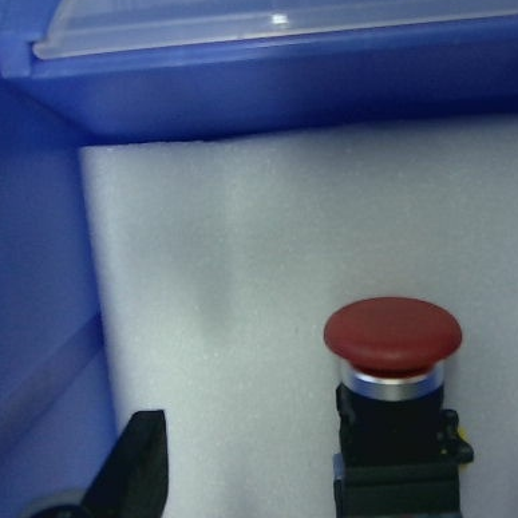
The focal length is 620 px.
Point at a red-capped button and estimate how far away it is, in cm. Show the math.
Location: (386, 336)
Edges: (324, 337), (461, 337)
Size in pixels = 461 − 324 = 137 px
Actual size ≈ 3.7 cm
Distance = focal length × actual size / size in pixels = 620 × 3.7 / 137 = 16.7 cm
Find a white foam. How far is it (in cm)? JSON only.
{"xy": [505, 220], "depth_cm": 19.0}
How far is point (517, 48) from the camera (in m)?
0.155
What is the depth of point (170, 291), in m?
0.194
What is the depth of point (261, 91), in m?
0.168
